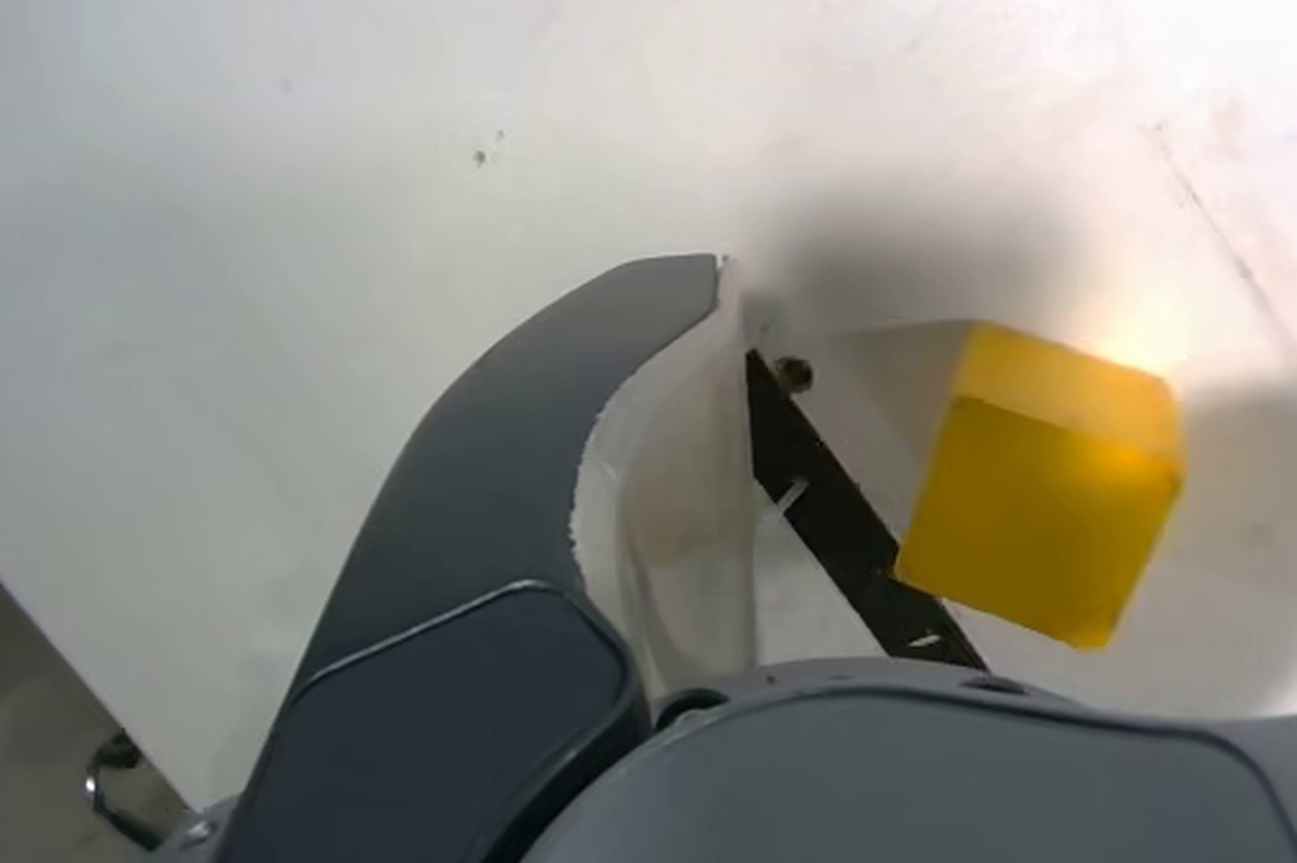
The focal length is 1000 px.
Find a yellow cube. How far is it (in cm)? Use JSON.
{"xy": [1058, 460], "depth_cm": 17.1}
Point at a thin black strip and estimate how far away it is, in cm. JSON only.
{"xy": [831, 514], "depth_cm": 23.5}
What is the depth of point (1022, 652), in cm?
23.3
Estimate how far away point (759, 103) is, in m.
0.205
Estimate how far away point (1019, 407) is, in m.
0.173
